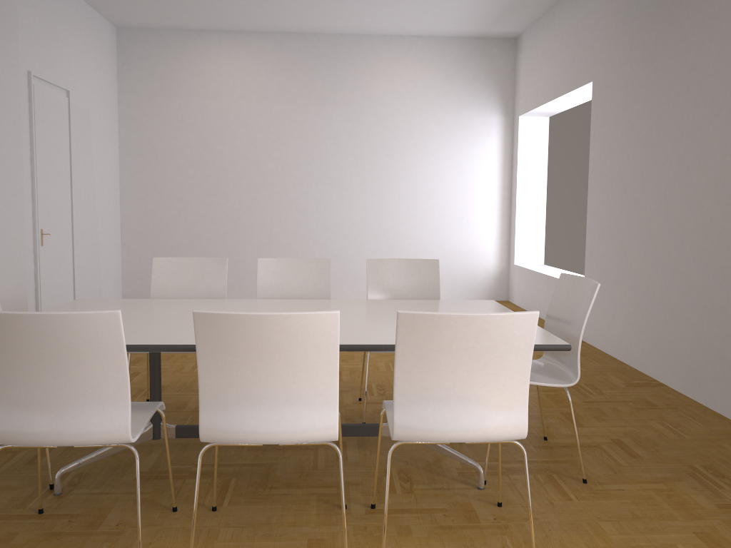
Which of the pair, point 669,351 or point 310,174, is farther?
point 310,174

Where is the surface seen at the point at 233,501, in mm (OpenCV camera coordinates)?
(-564, 1031, 2711)

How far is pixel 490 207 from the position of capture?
8533mm

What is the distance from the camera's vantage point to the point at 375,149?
8.39 metres

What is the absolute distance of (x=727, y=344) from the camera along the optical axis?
3.89 meters

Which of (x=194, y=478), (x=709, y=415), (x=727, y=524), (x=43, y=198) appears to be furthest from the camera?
(x=43, y=198)

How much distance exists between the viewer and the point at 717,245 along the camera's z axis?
3.99m

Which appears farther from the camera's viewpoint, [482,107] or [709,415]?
[482,107]

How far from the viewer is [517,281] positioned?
825 centimetres

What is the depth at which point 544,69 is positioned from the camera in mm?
7256

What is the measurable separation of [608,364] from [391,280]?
87.5 inches

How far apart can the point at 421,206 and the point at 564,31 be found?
283 cm

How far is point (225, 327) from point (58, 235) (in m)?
5.09

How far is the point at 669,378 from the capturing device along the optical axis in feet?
14.9

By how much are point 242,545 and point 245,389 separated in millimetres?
678

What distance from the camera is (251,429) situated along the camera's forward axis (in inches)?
83.6

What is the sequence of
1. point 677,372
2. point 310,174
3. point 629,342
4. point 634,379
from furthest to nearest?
point 310,174, point 629,342, point 634,379, point 677,372

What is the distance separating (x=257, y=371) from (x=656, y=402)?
3.14m

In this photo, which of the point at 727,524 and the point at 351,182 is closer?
the point at 727,524

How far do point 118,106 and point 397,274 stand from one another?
18.6 feet

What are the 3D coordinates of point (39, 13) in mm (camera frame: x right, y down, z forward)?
(-3070, -2326, 5962)

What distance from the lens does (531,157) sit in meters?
8.28

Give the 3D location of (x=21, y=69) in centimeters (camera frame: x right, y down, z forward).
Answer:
(-305, -170, 562)
